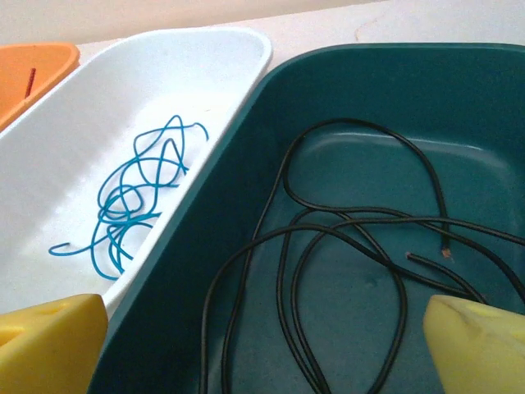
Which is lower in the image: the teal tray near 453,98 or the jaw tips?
In the image, the jaw tips appear lower than the teal tray near 453,98.
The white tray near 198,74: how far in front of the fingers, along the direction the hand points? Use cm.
About 23.1 cm, forward only.
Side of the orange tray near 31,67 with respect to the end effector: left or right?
That's left.
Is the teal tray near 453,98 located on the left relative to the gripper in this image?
no
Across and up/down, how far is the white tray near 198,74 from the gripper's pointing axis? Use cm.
It's 5.9 cm left and 4.2 cm up.
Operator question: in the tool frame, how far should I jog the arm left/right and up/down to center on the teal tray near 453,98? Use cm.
Go 11.2 cm right and 3.9 cm up.
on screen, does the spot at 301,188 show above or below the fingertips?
The spot at 301,188 appears above the fingertips in the picture.
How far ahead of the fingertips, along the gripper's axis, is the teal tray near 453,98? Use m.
It's 0.128 m.
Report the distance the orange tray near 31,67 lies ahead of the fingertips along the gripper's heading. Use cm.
29.3 cm in the pointing direction.
